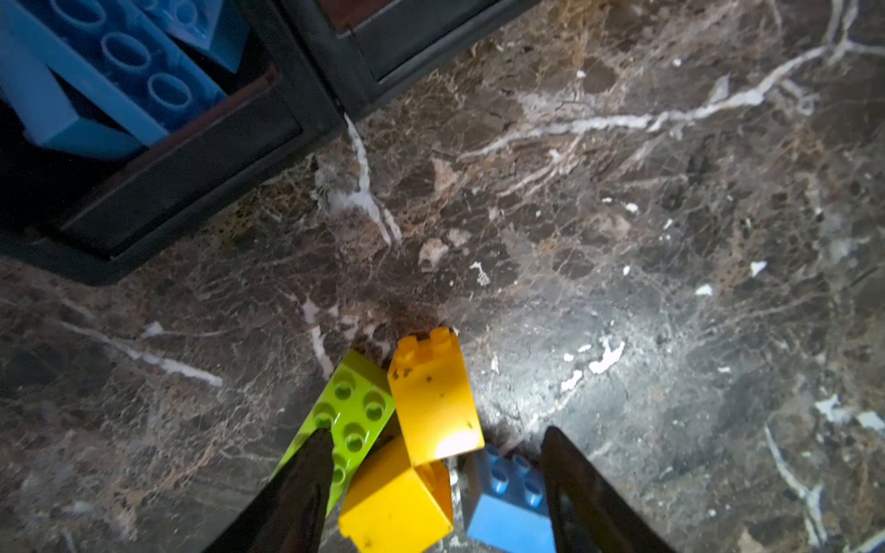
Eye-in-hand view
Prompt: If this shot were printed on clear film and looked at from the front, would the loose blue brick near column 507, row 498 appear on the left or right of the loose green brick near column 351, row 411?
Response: right

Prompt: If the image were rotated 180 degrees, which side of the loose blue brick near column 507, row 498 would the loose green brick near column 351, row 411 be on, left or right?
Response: right

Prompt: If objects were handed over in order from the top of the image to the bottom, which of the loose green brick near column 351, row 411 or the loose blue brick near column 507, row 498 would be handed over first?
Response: the loose green brick

